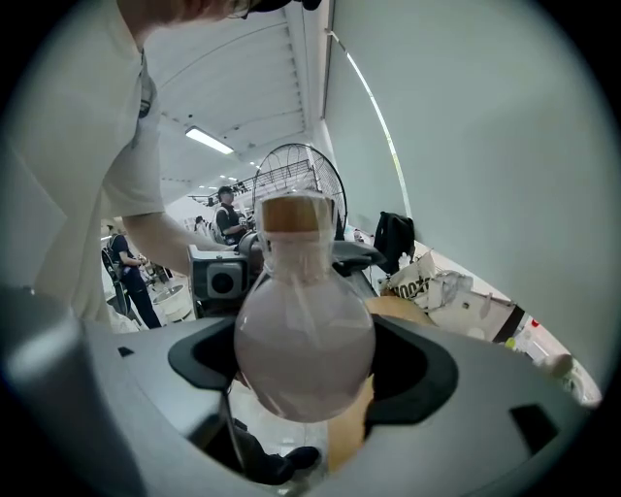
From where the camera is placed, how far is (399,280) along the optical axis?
2.533 feet

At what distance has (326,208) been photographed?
8.3 centimetres

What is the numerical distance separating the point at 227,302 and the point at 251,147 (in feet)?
13.570

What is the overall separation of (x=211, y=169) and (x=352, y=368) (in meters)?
4.682

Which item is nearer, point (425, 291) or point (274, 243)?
point (274, 243)

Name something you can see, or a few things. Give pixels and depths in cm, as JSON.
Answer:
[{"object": "container", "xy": [303, 340], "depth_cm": 6.9}]

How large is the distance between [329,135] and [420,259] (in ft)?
8.595

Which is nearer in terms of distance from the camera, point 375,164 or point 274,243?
point 274,243

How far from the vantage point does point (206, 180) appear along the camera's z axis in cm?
352.9

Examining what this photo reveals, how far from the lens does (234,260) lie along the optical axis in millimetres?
125

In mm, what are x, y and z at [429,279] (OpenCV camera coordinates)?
(650, 188, 656)

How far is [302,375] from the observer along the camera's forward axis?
0.210 feet

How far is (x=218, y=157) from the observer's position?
295.6 cm

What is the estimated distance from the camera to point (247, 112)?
75.58 inches

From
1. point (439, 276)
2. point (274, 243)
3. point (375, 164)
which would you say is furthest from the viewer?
point (375, 164)

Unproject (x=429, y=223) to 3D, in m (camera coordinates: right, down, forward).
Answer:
(0.727, -0.123, 0.742)

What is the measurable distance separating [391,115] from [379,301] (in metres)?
1.158

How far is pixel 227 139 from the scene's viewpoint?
2.441m
